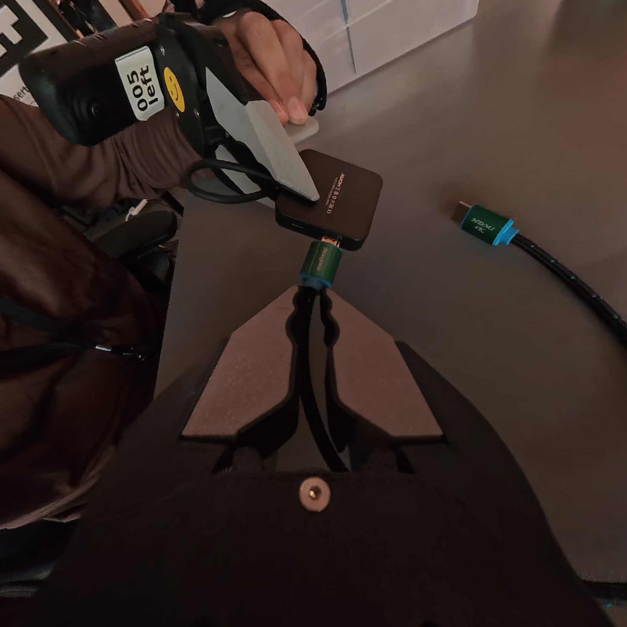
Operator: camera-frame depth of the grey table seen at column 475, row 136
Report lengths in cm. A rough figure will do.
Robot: The range from the camera to the grey table seen at column 475, row 136 is 23 centimeters.
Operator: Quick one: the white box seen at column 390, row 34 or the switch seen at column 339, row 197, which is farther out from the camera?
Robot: Between the switch seen at column 339, row 197 and the white box seen at column 390, row 34, the more distant from the lens is the white box.
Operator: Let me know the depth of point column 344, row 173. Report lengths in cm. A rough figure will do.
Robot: Relative to the camera, point column 344, row 173 sits at a depth of 17 centimeters.
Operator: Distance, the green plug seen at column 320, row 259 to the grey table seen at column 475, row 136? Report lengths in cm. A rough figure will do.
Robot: Measured in 3D, the distance from the green plug seen at column 320, row 259 to the grey table seen at column 475, row 136 is 20 centimeters.
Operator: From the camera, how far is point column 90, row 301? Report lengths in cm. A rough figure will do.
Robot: From where the picture was taken, point column 90, row 301 is about 34 centimeters away.
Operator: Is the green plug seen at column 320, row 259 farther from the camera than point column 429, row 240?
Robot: nope
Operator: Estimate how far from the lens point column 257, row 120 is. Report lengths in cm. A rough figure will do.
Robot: The z-distance from the camera to point column 257, row 120 is 15 centimeters.
